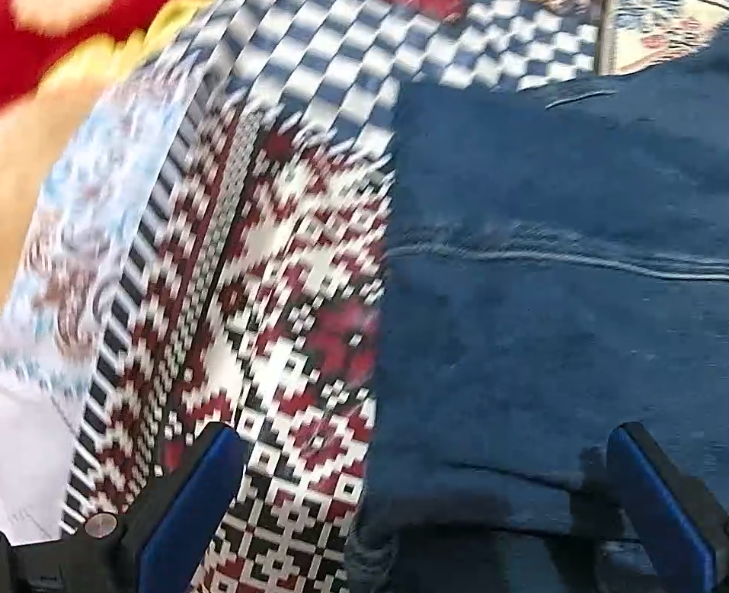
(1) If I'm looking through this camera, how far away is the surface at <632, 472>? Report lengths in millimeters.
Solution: 89 mm
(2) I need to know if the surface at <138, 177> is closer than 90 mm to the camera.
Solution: no
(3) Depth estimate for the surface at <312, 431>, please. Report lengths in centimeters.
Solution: 16.9 cm
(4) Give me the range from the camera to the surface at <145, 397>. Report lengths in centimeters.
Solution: 16.5 cm
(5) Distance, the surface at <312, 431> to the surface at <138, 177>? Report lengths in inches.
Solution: 4.6 in
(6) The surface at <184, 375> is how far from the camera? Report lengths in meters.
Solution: 0.179 m
